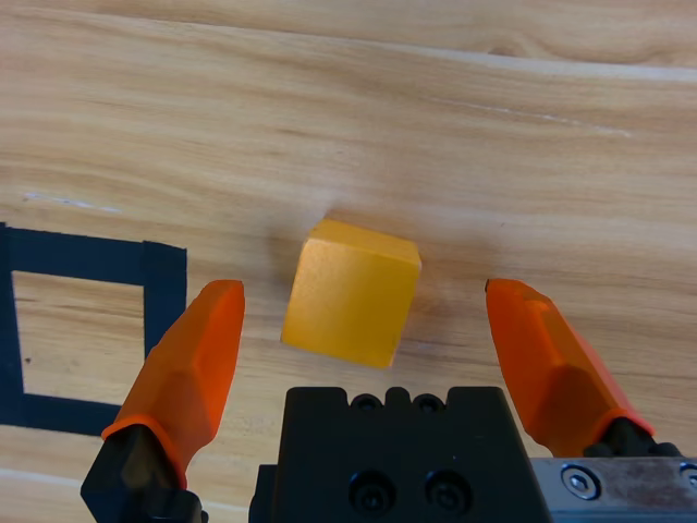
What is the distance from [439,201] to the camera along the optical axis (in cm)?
16.7

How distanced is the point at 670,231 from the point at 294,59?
0.158m

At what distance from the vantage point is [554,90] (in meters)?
0.154

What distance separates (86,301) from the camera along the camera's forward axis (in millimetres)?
192

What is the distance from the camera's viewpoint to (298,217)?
174mm

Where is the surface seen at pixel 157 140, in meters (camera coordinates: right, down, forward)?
(-0.077, -0.053, 0.171)

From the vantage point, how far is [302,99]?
0.162m

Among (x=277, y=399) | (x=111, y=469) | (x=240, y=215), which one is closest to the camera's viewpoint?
(x=111, y=469)

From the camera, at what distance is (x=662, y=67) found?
0.149 m

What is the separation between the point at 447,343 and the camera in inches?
7.18

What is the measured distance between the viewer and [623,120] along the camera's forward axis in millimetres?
154

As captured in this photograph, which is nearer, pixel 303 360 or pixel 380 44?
pixel 380 44

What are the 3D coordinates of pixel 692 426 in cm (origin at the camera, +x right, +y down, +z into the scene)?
(14.8, 6.7, 18.2)

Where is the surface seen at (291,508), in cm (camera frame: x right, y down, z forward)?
(-0.8, 3.5, 6.2)

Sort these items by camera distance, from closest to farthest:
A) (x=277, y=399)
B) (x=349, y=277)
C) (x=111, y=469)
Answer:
(x=111, y=469) → (x=349, y=277) → (x=277, y=399)

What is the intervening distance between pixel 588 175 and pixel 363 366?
0.388 feet

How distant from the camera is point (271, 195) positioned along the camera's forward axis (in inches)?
6.80

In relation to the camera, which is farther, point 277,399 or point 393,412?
point 277,399

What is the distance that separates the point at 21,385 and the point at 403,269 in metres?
0.199

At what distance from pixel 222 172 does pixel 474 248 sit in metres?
0.106

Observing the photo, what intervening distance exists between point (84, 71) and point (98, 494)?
164 mm

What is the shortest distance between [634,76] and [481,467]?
0.153m

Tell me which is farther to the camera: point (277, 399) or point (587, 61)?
point (277, 399)
